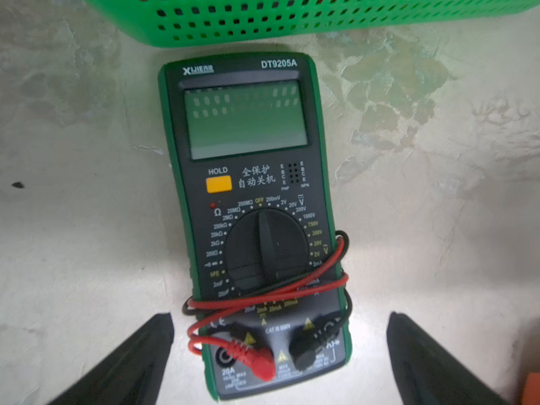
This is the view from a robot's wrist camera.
**Question:** Camera distance of the spot at column 534, row 239 (centimeters)?
**Answer:** 16.3 cm.

**Question:** Measure how far the basket @ column 283, row 24 and the spot at column 236, row 47 are from each other. [centimeters]
**Answer:** 3.2 cm.

**Question:** How much distance separates the camera from the worktop @ column 459, row 210 (centimeters)?
**Answer:** 15.7 cm.

